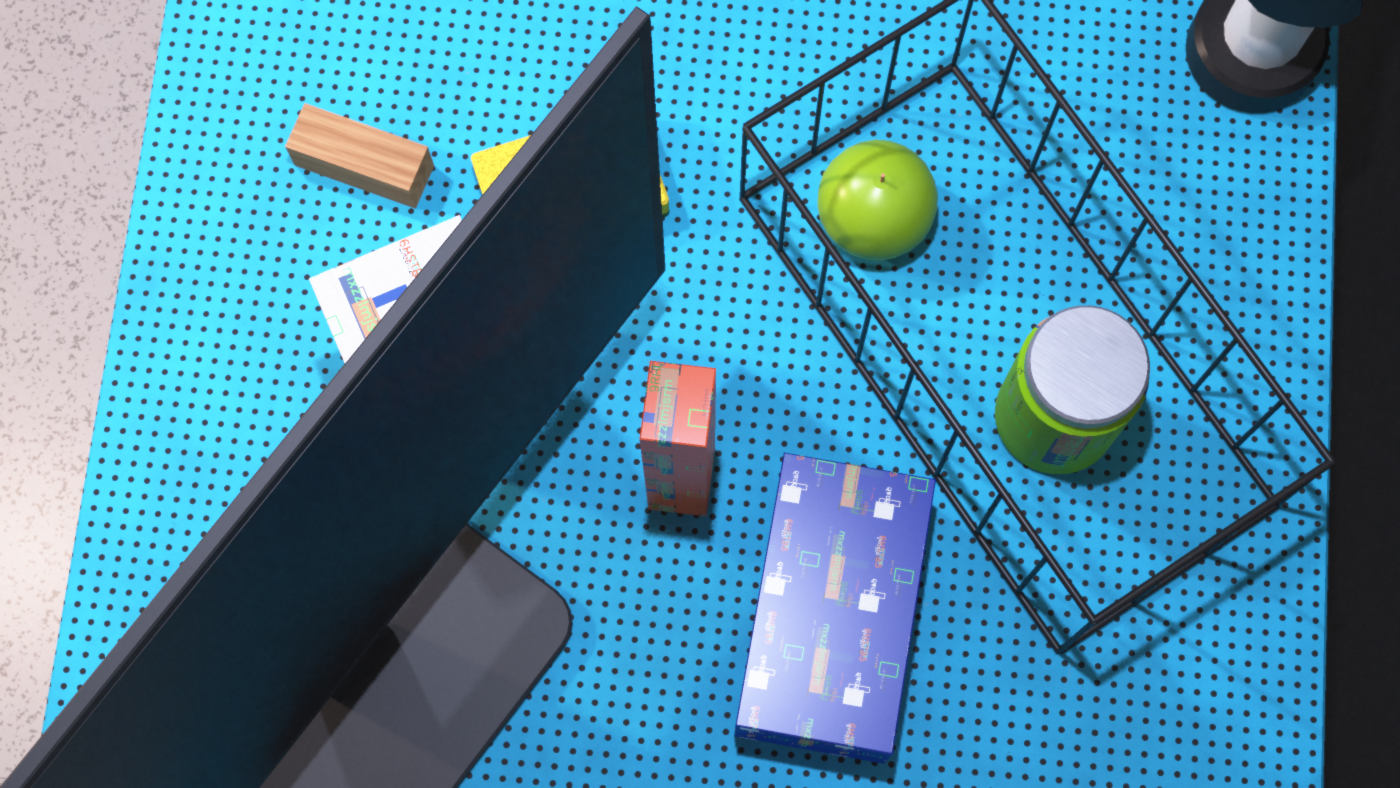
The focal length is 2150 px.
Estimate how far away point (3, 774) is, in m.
2.125
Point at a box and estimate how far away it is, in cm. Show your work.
Pixel: (678, 437)
Edge pixels: (640, 433), (714, 442)
Apparent span = √((714 − 640)² + (442 − 433)²) = 75 px
Actual span ≈ 4.2 cm
Distance = focal length × actual span ÷ apparent span = 2150 × 4.2 ÷ 75 = 120.4 cm
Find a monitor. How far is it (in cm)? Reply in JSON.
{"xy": [395, 503], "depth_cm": 111.4}
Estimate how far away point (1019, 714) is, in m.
1.347
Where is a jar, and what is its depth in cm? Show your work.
Pixel: (1072, 389)
Edge pixels: (1015, 360), (1129, 419)
Apparent span = √((1129 − 1015)² + (419 − 360)²) = 128 px
Actual span ≈ 7.6 cm
Distance = focal length × actual span ÷ apparent span = 2150 × 7.6 ÷ 128 = 127.7 cm
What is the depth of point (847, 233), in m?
1.373
